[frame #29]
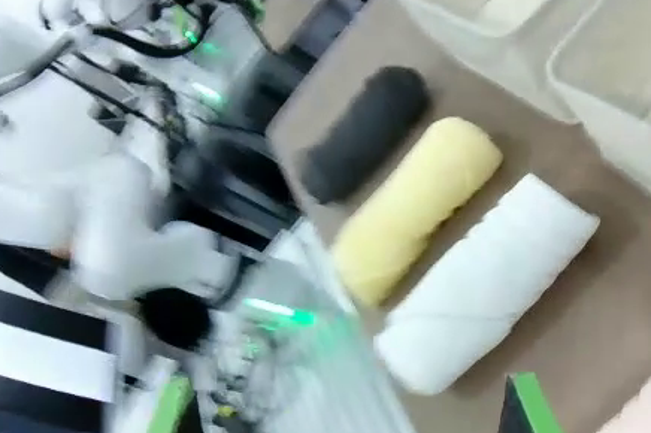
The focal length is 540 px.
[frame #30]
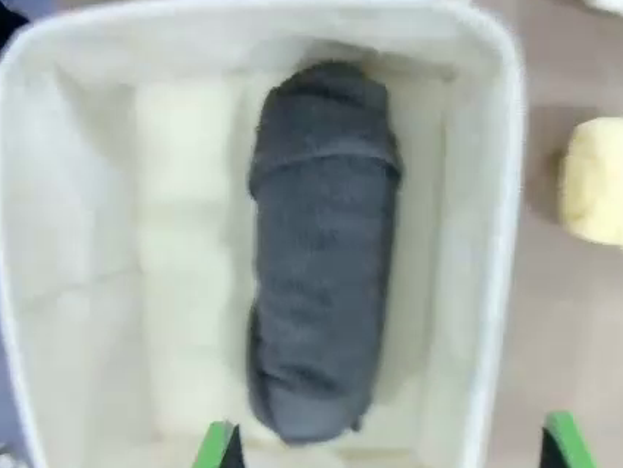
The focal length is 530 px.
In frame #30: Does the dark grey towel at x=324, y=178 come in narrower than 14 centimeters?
Yes
